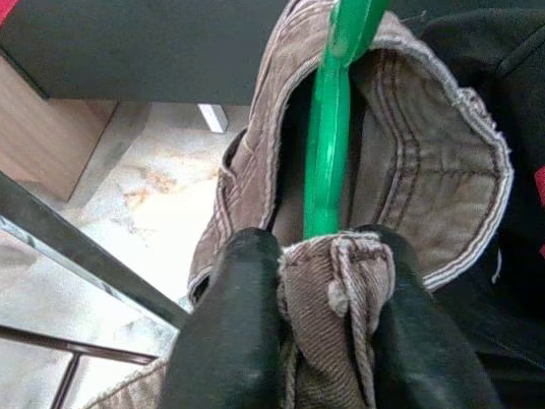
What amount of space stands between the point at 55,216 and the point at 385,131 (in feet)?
0.815

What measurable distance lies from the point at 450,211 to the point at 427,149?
0.017 metres

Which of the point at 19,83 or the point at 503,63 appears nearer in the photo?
the point at 503,63

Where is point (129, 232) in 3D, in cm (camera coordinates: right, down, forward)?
(-33.1, 6.5, 95.7)

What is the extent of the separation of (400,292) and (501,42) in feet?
0.426

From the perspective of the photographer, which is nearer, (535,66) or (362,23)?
(362,23)

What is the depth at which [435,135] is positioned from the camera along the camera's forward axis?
105 millimetres

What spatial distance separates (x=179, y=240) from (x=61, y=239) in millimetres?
644

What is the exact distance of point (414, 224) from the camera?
4.43 inches

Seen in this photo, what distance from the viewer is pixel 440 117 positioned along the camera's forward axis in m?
0.101

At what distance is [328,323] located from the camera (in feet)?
0.196

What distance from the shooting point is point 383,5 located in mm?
80

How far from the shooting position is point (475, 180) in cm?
10.2

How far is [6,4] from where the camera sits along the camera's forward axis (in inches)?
12.97

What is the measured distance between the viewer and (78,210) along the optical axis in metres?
1.015

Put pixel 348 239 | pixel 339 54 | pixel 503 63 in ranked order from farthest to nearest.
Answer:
pixel 503 63 > pixel 339 54 > pixel 348 239

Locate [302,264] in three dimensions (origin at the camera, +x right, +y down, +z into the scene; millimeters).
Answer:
(5, 9, 63)

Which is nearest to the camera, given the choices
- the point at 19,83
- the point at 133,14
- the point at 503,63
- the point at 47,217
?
the point at 503,63

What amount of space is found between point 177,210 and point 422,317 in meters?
0.933

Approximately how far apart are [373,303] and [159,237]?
916 millimetres

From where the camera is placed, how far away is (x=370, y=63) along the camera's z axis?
103mm

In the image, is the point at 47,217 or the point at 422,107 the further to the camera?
the point at 47,217

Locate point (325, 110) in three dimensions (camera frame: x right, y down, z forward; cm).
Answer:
(1.3, -2.2, 9.8)
